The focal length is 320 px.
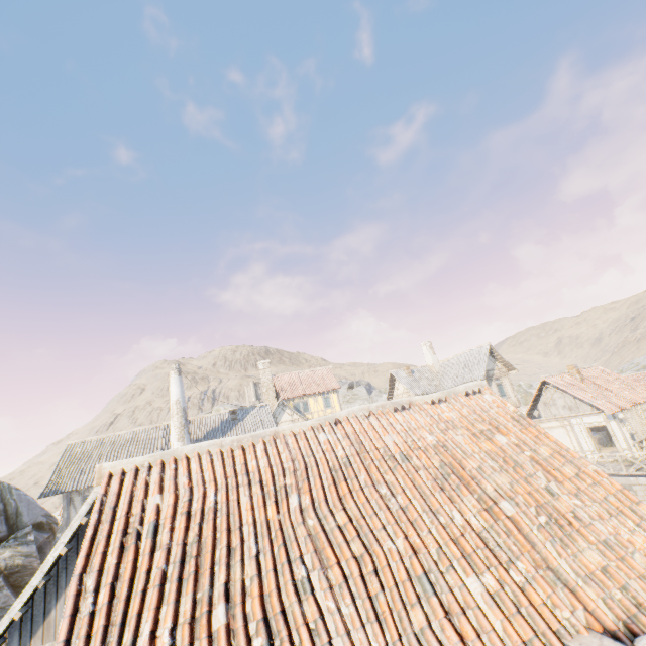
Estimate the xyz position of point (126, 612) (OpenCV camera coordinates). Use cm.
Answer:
(-216, 319, 356)

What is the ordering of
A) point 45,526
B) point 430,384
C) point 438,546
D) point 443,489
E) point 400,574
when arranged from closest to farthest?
point 400,574 < point 438,546 < point 443,489 < point 45,526 < point 430,384

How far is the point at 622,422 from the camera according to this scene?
19750 millimetres

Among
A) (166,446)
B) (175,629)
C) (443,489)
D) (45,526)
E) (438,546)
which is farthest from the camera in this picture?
(166,446)

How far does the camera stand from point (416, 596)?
372cm

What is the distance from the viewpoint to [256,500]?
4.84 metres

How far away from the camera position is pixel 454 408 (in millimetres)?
6875

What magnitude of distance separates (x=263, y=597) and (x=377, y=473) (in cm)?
229

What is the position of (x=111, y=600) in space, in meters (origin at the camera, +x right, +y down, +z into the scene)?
(-2.38, 3.12, 3.63)

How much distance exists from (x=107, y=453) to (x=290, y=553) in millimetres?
22286

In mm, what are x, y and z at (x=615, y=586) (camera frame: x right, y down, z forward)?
(3470, 3135, 3836)

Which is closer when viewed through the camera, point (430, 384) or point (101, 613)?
point (101, 613)

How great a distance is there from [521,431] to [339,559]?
4.32m

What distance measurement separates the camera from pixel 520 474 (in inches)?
210

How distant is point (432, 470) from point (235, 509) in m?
3.17

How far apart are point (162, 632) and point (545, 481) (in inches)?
222

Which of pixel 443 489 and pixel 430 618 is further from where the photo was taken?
pixel 443 489

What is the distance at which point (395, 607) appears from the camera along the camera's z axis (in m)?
3.65

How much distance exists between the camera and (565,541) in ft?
14.2

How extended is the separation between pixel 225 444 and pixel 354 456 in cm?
229

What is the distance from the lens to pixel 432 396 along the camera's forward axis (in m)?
7.13

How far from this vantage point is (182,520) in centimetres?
447

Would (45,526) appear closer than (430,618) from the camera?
No
